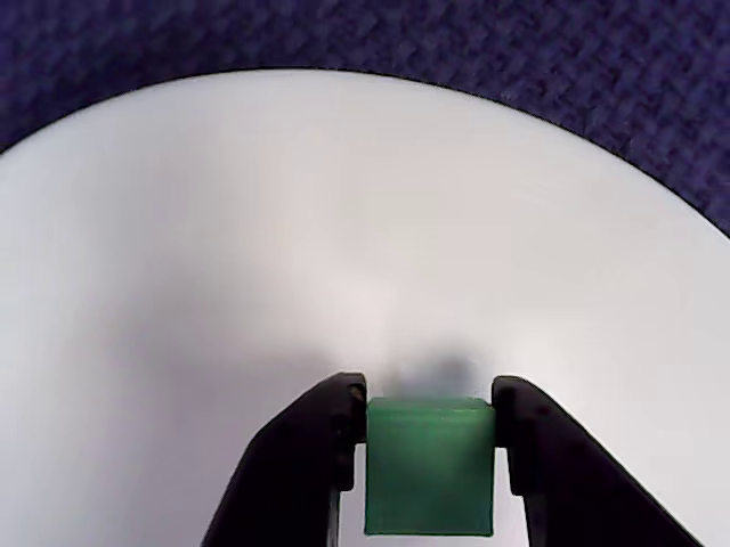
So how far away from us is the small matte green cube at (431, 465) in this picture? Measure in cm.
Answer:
10.0 cm
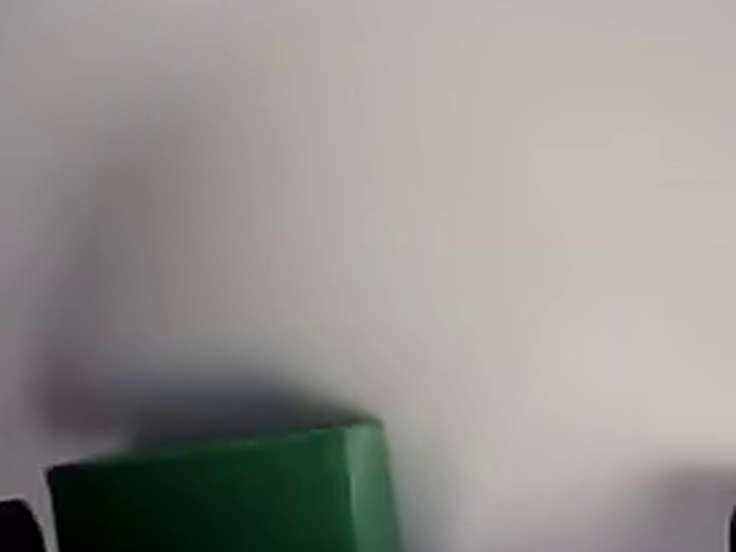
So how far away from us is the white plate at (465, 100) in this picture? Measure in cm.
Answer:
10.3 cm
